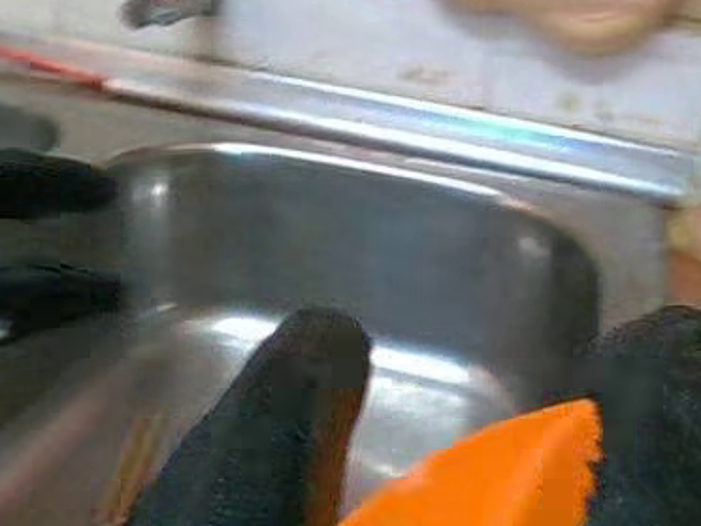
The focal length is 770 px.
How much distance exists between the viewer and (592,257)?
0.424m

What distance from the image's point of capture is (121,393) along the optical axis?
1.733 ft

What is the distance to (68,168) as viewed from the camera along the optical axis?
29.9cm

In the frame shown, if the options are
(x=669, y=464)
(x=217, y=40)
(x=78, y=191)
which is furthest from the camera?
(x=217, y=40)

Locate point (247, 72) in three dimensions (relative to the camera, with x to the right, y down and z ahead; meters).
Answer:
(-0.080, -0.150, 0.608)

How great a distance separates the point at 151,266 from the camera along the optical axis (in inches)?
21.64

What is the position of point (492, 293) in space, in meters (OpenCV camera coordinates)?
(0.095, 0.020, 0.504)

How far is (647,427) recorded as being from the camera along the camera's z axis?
7.6cm

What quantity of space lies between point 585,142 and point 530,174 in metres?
0.048

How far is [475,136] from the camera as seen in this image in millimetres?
542

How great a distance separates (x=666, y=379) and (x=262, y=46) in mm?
567

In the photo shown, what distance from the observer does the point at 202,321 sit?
22.50 inches

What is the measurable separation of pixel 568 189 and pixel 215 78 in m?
0.290

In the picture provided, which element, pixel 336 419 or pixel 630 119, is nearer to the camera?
pixel 336 419

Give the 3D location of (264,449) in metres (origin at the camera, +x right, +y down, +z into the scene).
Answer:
(-0.007, 0.016, 0.068)

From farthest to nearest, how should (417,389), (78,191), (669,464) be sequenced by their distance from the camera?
(417,389) → (78,191) → (669,464)

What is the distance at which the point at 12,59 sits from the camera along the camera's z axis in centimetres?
64.7

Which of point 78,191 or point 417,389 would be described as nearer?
point 78,191

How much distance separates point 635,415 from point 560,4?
47.0cm

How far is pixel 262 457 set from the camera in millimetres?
67

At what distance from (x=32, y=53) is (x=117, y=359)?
0.279 m

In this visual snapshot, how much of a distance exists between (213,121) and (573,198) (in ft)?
0.891
